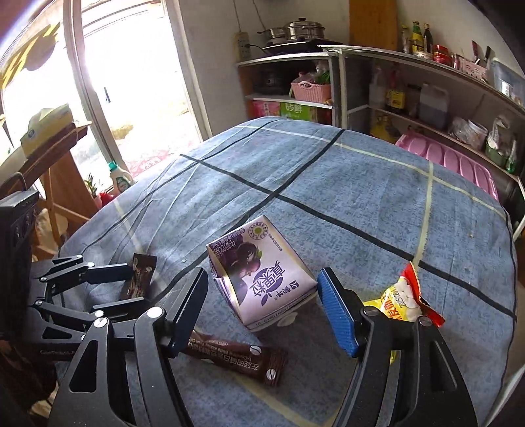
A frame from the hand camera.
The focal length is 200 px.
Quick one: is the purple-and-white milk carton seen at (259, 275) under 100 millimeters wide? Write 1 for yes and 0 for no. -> 1
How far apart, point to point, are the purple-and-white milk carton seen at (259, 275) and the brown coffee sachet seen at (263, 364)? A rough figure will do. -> about 61 millimeters
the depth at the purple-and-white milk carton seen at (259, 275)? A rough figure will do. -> about 121 millimeters
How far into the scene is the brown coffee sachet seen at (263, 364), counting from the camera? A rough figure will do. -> about 106 millimeters
